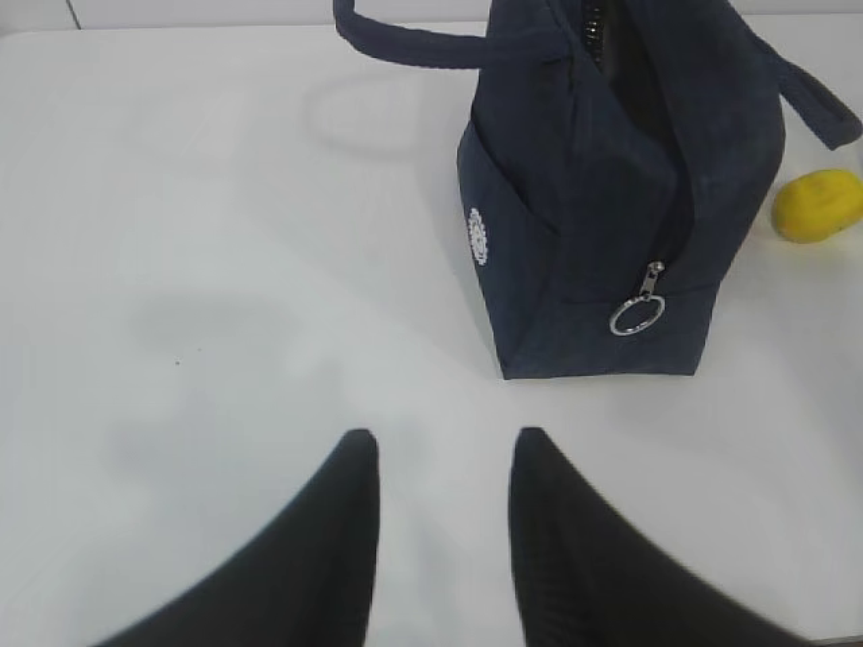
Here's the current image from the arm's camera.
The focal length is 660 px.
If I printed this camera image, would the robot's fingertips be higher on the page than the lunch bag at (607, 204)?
No.
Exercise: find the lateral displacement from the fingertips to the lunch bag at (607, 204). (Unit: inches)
It's 3.1 inches right.
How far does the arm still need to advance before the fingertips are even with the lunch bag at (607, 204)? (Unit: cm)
20.8 centimeters ahead.
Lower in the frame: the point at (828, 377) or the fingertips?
In the frame, the fingertips appear lower than the point at (828, 377).
